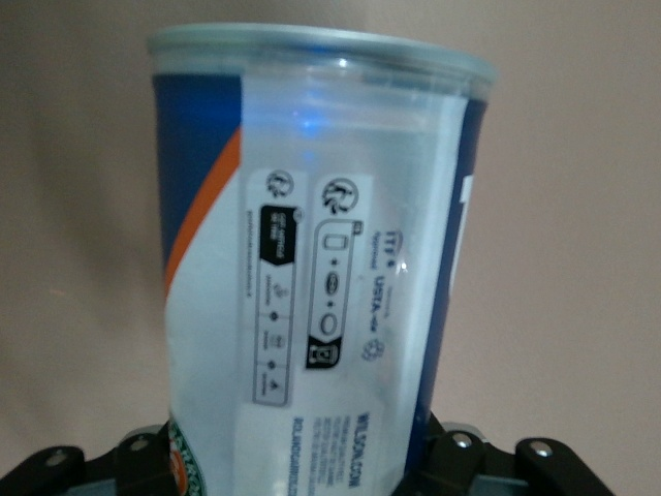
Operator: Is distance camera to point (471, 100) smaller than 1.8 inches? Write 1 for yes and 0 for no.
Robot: 0
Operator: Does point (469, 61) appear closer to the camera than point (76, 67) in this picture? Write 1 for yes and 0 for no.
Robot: 1
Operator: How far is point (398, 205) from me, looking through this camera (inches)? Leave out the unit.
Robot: 3.1
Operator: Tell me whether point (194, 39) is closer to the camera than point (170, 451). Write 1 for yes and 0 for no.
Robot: 1
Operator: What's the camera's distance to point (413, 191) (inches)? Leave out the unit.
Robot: 3.1
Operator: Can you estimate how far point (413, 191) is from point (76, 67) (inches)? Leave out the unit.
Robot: 6.0
